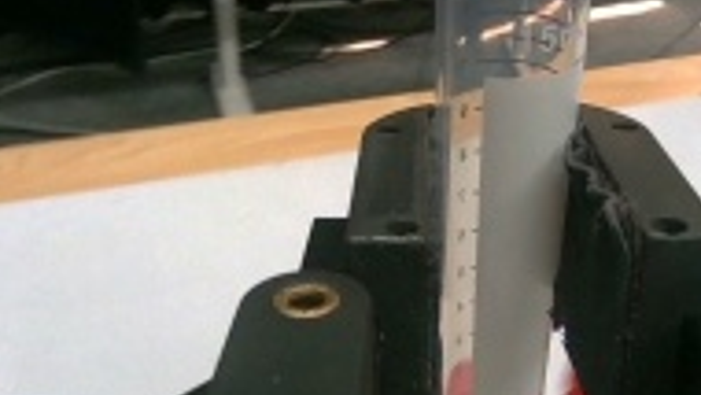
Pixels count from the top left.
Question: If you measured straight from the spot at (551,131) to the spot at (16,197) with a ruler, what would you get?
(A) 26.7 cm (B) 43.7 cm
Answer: B

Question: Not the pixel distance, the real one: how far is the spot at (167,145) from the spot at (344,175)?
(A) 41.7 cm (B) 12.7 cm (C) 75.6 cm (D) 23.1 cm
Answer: B

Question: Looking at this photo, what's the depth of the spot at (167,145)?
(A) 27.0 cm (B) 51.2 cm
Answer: B

